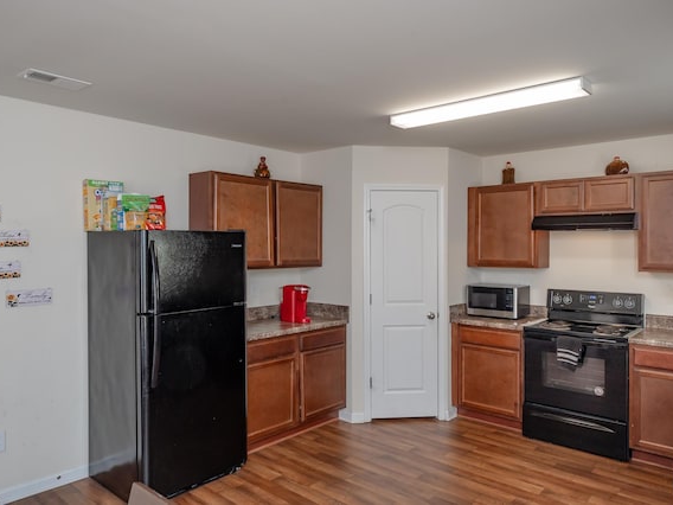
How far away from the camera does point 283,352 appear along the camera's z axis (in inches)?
154

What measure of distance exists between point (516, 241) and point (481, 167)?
3.03 ft

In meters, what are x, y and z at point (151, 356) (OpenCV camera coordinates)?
(-1.07, 0.60, 2.94)

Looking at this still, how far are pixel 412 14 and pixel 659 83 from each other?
162 centimetres

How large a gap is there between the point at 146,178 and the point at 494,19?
2.63 metres

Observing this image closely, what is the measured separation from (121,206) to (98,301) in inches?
24.6

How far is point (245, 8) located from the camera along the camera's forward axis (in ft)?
6.17

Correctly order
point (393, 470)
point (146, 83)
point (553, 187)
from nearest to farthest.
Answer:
1. point (146, 83)
2. point (393, 470)
3. point (553, 187)

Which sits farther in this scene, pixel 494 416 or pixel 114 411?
pixel 494 416

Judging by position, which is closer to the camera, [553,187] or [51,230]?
[51,230]

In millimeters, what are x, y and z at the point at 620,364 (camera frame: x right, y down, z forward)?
(2007, 792, 3559)

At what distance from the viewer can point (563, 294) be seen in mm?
4339

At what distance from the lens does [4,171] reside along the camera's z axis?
119 inches

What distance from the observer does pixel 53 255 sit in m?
3.23

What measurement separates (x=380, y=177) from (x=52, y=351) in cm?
277

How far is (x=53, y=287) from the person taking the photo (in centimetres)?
323

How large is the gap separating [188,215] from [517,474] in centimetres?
296

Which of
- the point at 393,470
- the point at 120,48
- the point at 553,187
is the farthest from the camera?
the point at 553,187

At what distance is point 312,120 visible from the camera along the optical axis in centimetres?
349

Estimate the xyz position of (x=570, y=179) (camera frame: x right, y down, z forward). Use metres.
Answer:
(1.88, -0.59, 4.05)

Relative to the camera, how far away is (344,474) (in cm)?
336

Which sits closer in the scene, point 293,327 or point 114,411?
point 114,411

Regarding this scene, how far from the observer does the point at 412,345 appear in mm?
4435
